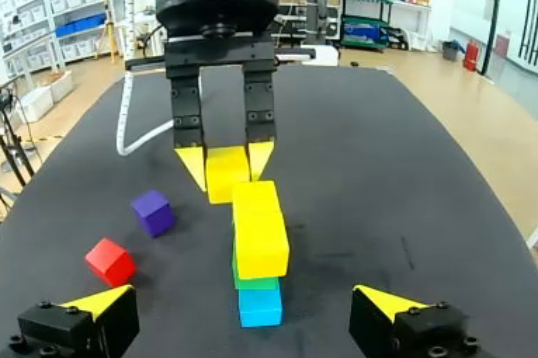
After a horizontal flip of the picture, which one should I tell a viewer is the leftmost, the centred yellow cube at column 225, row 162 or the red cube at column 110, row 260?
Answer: the centred yellow cube
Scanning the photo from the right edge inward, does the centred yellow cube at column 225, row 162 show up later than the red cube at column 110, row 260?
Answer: no
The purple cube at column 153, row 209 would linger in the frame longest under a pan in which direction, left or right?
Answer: left
